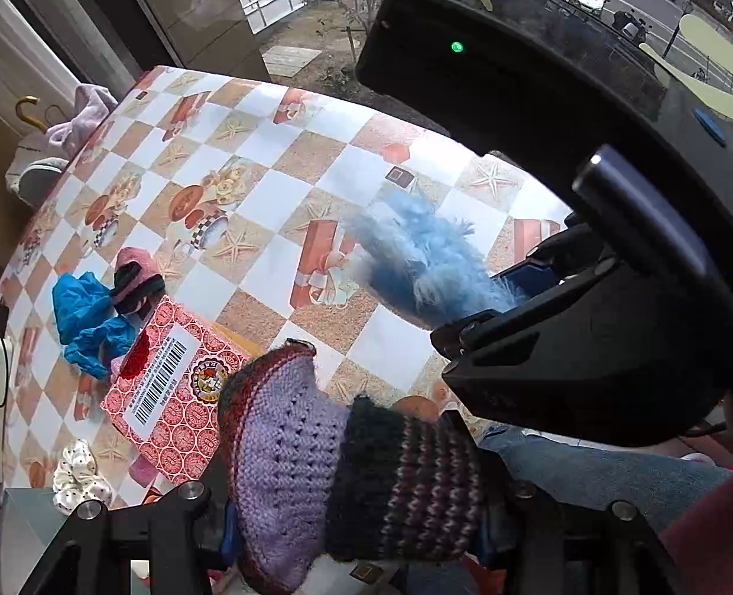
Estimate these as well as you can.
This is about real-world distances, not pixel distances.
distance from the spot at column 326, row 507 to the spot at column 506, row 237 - 12.2 inches
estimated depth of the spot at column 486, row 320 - 5.3 inches
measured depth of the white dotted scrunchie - 10.5 inches
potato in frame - No
